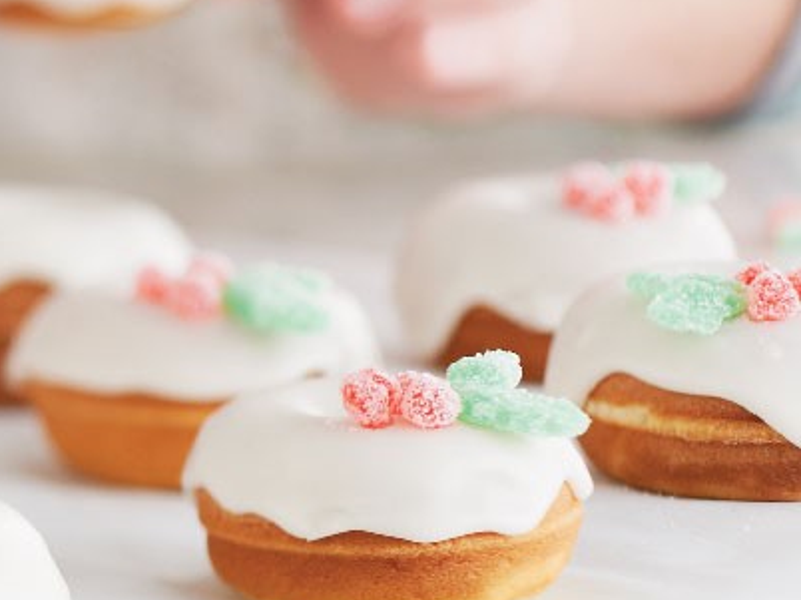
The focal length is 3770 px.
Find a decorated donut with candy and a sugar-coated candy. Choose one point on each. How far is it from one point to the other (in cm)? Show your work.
Decorated donut with candy: pixel (391, 491), depth ~ 57.2 cm
Sugar-coated candy: pixel (523, 413), depth ~ 57.3 cm
Offset in the image plane ~ 2.3 cm
Depth offset = 57.3 - 57.2 = 0.1 cm
Total distance = sqrt(offset in the image plane**2 + depth offset**2) = sqrt(2.3**2 + 0.1**2) = 2.3 cm
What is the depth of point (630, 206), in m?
0.66
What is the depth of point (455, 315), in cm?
71.1
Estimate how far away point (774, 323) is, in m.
0.58
